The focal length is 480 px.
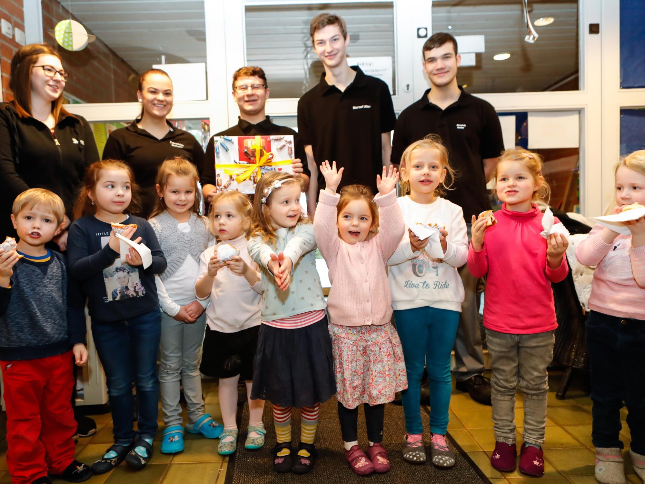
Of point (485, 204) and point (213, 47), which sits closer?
point (485, 204)

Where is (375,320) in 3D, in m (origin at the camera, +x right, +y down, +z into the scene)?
(0.22, 0.33, 2.01)

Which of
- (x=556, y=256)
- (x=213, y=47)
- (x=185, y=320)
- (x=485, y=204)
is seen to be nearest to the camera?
(x=556, y=256)

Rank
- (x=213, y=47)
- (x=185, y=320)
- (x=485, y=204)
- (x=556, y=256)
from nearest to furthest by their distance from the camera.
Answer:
1. (x=556, y=256)
2. (x=185, y=320)
3. (x=485, y=204)
4. (x=213, y=47)

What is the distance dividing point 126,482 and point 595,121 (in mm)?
3802

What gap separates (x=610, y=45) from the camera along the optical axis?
3.55m

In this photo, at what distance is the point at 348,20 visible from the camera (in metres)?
3.64

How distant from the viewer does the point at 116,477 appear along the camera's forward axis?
2.08m

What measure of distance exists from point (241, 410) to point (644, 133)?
11.6 feet

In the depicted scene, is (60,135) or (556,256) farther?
(60,135)

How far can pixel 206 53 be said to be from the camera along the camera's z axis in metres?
3.50

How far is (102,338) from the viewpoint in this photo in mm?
2125

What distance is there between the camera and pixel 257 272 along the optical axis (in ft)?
7.23

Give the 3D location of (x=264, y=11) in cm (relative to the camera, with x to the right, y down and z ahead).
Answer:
(-43, -173, 357)

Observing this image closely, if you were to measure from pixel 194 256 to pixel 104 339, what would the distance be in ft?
1.83

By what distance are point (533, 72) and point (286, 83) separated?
1889 millimetres

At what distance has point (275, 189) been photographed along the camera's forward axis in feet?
6.79

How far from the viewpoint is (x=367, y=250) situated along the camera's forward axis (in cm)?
208

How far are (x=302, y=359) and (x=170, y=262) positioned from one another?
2.78ft

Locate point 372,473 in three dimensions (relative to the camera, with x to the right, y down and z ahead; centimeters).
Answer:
(21, 99, 205)

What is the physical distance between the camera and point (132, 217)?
2.22 meters

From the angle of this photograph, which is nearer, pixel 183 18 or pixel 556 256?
pixel 556 256

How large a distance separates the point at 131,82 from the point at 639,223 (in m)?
3.43
